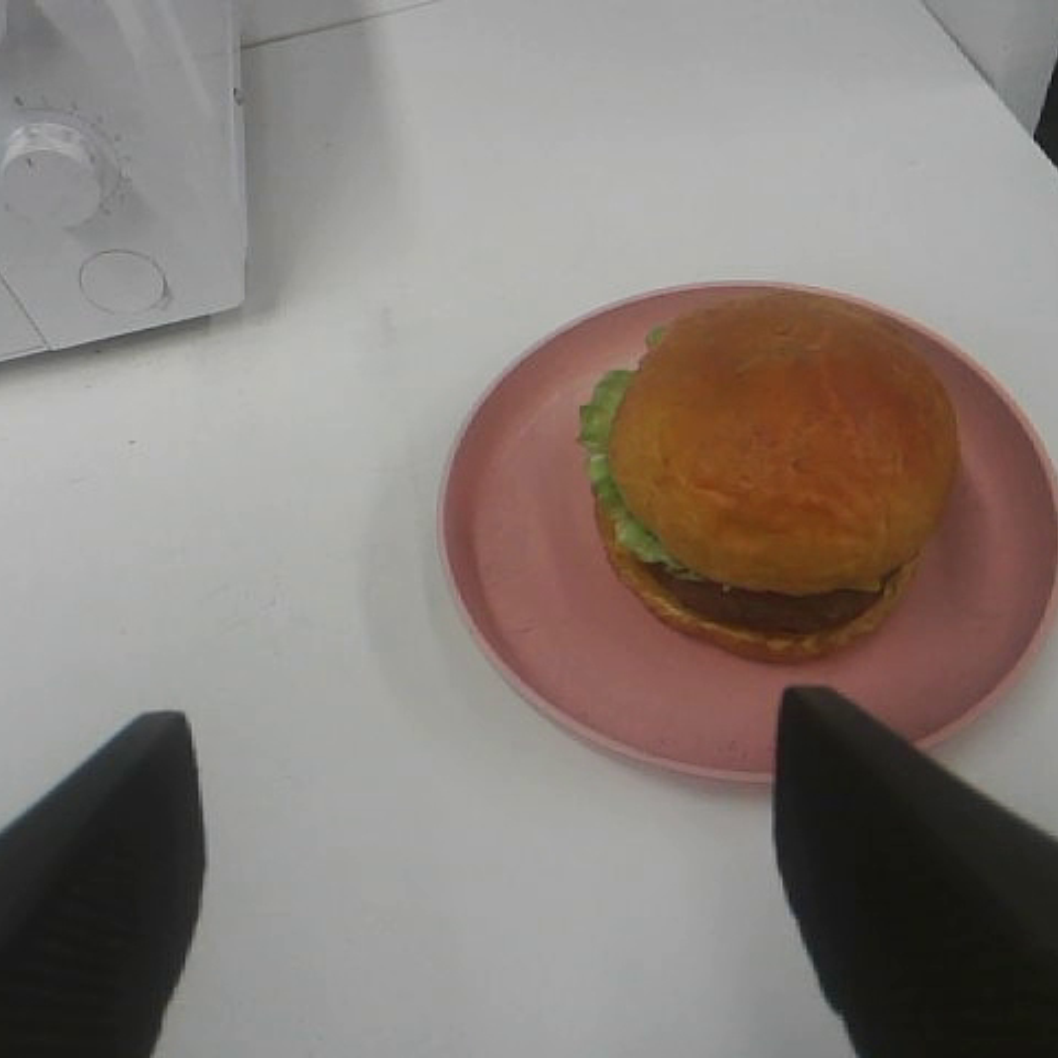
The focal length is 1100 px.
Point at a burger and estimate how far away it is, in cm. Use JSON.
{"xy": [781, 468], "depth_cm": 31.0}
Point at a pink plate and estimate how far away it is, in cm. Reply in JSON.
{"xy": [534, 598], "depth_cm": 40.5}
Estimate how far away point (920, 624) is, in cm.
37.5
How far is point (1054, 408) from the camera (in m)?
0.433
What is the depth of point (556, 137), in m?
0.570
